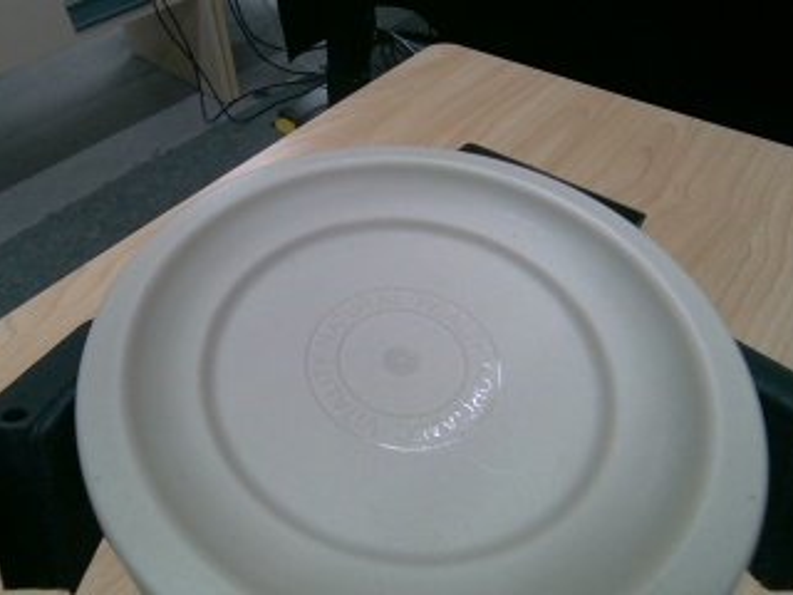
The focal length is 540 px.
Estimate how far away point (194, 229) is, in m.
0.081
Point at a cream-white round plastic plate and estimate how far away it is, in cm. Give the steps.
Position in the image: (417, 392)
Edge pixels: (80, 370), (744, 370)
Span in pixels = 744 − 80 = 664 px
Physical span ≈ 8.3 cm
Depth = focal length × physical span ÷ span in pixels = 540 × 8.3 ÷ 664 = 6.8 cm
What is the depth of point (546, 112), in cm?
45.6
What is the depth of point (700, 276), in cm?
32.8
